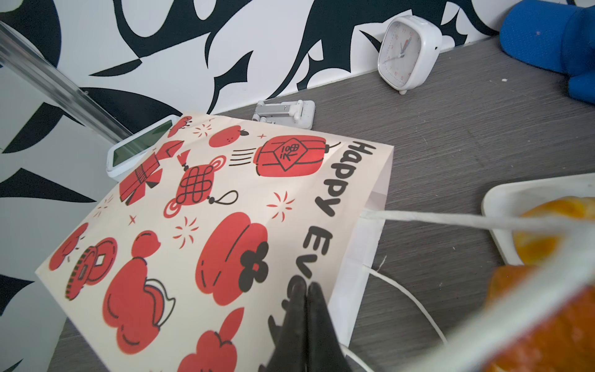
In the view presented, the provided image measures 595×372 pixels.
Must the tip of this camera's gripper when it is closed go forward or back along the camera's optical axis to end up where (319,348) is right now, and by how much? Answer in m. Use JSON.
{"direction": "back", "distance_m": 0.035}

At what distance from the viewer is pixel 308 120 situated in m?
0.36

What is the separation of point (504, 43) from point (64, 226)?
83.0 cm

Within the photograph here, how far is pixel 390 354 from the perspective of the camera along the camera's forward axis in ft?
0.67

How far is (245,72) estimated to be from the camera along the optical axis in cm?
42.2

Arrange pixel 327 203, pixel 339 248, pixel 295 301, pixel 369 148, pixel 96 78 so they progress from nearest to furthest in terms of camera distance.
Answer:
pixel 295 301 < pixel 339 248 < pixel 327 203 < pixel 369 148 < pixel 96 78

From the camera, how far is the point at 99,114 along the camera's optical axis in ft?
1.42

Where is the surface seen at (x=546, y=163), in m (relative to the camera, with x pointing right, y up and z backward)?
(0.307, 0.017, -0.263)

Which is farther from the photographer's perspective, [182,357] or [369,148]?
[369,148]

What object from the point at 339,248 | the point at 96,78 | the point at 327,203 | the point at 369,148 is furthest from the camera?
the point at 96,78

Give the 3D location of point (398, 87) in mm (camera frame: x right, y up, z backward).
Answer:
(160, 145, -356)

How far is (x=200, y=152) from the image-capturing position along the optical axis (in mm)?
207

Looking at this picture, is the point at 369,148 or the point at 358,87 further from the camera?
the point at 358,87

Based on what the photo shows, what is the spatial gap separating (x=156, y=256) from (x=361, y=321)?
0.20 meters

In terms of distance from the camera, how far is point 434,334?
0.670 feet

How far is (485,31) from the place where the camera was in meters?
0.42

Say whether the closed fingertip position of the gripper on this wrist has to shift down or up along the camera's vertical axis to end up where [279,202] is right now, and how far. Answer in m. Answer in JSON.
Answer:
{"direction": "up", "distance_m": 0.035}

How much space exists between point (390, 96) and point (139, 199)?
388 mm

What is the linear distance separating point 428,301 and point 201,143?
0.28m

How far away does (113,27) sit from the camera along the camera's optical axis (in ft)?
1.10

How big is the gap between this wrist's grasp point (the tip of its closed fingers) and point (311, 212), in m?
0.05

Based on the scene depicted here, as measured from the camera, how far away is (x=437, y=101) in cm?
34.6

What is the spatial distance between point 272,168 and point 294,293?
0.319 ft

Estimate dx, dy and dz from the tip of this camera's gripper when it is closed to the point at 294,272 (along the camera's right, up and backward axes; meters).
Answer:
(-0.005, 0.004, -0.017)

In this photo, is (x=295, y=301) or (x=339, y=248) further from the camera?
(x=339, y=248)

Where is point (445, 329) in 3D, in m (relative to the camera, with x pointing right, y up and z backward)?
(0.138, -0.140, -0.204)

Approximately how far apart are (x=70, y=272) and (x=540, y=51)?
0.66 m
